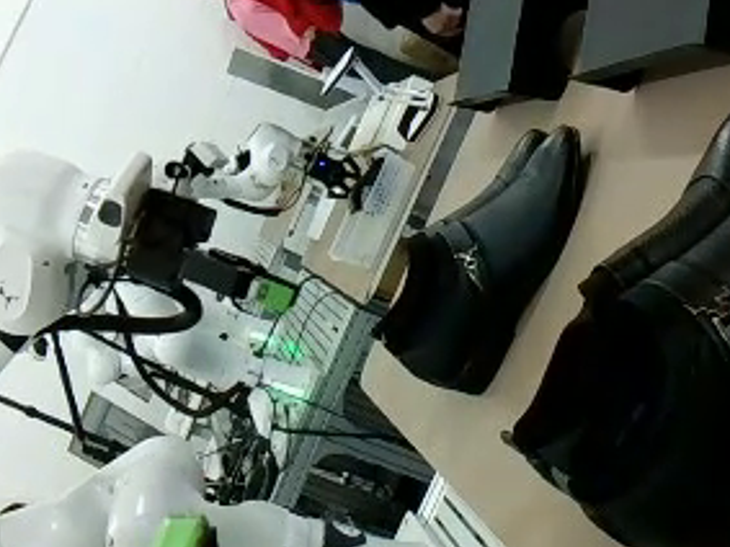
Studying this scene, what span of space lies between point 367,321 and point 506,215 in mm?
1378

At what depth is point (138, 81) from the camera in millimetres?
4559

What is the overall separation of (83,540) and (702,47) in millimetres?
831

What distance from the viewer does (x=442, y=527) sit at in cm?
115.4

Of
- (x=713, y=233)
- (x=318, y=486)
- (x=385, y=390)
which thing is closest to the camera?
(x=713, y=233)

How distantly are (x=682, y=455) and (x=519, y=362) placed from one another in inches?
15.42

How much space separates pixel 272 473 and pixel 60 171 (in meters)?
1.593

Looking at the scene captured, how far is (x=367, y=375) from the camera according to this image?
4.096ft

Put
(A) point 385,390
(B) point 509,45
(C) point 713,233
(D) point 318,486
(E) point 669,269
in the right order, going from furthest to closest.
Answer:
(D) point 318,486 > (A) point 385,390 > (B) point 509,45 > (C) point 713,233 > (E) point 669,269

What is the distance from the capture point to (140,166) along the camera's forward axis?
865mm

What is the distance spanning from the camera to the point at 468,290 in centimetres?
82.7

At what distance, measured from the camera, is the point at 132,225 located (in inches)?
34.01

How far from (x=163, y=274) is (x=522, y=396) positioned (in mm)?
361

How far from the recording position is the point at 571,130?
0.848 meters

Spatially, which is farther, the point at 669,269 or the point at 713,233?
the point at 713,233

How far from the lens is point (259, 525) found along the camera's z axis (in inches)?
41.85

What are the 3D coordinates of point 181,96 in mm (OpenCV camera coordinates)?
(-935, -890, 4627)

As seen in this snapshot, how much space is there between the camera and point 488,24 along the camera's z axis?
3.537ft

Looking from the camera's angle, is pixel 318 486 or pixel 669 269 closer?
pixel 669 269

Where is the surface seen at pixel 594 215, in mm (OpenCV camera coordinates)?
(199, -51, 796)

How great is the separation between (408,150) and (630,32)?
1.569 meters

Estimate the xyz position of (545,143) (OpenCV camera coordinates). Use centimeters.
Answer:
(16.7, -12.2, 85.4)

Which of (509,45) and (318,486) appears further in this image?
(318,486)
